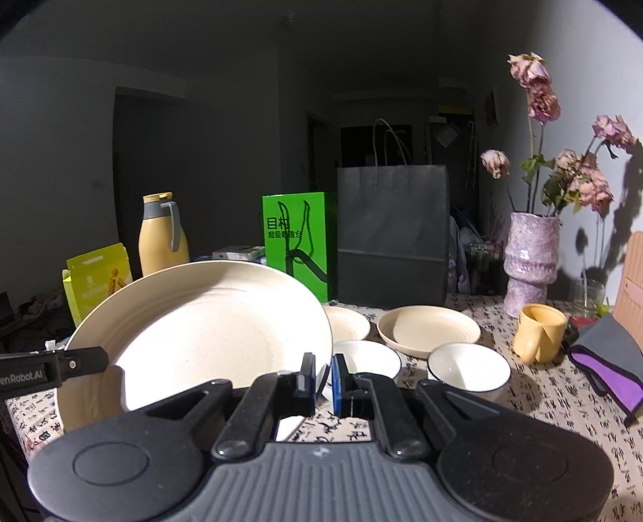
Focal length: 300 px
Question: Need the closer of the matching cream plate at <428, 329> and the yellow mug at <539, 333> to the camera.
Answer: The yellow mug

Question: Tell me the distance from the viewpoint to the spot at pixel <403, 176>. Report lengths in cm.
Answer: 59.8 cm

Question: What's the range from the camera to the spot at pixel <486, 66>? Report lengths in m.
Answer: 1.664 m

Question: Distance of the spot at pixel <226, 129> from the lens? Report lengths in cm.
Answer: 284.9 cm

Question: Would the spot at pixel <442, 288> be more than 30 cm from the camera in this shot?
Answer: Yes

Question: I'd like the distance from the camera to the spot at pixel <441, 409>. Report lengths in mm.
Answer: 68 mm

